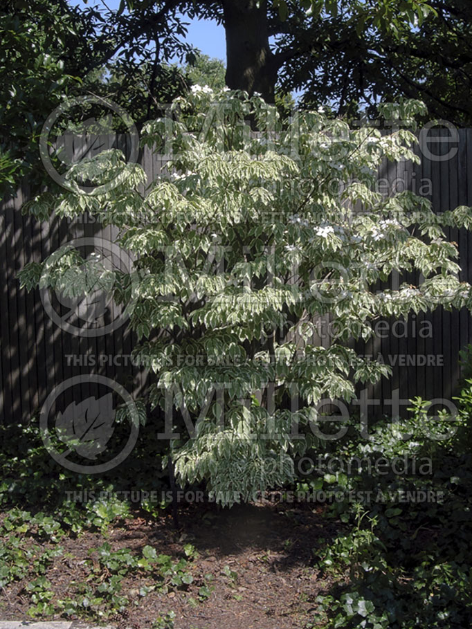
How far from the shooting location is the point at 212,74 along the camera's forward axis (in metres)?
23.3

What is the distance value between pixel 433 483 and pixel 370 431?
3.06 ft

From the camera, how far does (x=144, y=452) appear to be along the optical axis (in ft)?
18.3

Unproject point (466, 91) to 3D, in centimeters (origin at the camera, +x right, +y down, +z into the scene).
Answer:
(291, -282, 925)

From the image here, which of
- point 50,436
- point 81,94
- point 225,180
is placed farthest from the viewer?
point 81,94

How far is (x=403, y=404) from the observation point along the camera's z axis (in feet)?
19.8

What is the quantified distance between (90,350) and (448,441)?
284 cm

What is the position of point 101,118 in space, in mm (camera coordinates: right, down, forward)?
(-1473, -2144, 8093)

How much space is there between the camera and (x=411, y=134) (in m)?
4.63

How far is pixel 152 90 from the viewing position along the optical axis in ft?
27.1

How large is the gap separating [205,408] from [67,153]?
2.27 metres

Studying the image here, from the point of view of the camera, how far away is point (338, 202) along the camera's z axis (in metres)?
4.65

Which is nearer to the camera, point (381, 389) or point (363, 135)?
point (363, 135)

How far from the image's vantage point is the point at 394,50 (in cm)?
825

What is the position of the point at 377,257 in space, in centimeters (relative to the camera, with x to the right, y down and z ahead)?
(90, -36, 467)

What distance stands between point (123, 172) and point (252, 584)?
97.3 inches

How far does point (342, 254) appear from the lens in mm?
4588

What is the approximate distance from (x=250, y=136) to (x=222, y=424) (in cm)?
181

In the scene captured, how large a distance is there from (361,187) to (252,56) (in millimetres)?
3491

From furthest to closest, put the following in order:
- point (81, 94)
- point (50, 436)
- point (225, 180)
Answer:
point (81, 94) > point (50, 436) > point (225, 180)

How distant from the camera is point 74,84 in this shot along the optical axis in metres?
6.78

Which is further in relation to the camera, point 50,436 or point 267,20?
point 267,20

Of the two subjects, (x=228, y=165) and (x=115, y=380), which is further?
(x=115, y=380)
